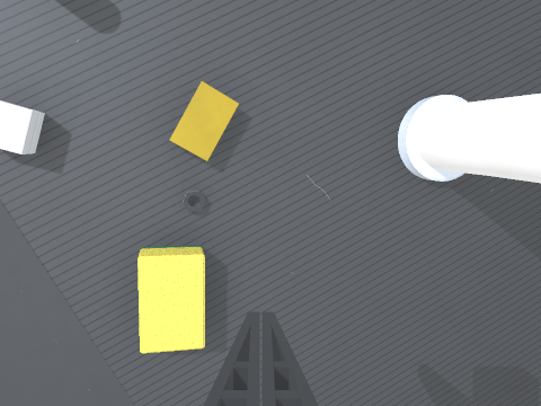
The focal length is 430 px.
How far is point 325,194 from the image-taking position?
45.0cm

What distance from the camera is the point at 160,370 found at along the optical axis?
1.431 ft

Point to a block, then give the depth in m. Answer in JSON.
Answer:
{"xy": [204, 121], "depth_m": 0.388}

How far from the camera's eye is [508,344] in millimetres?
531

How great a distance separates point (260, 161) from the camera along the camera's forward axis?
430mm

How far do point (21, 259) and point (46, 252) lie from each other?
830mm

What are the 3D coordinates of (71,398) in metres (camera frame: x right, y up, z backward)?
(-0.551, -0.540, -1.174)

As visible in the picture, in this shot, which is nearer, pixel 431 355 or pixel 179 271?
pixel 179 271

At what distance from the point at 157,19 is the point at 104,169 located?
146mm

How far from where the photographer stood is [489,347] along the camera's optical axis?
52.5 cm

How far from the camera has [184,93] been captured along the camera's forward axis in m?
0.404

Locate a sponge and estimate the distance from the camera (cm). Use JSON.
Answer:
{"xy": [171, 298], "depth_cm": 38.9}

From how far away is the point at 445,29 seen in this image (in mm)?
456

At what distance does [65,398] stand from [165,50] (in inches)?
44.57

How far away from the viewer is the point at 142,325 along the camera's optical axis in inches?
15.21

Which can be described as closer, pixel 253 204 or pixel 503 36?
pixel 253 204

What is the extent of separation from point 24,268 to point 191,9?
970 mm

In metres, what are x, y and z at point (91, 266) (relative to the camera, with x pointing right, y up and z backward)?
(-0.171, -0.061, -0.407)

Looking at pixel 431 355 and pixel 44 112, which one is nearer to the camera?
pixel 44 112
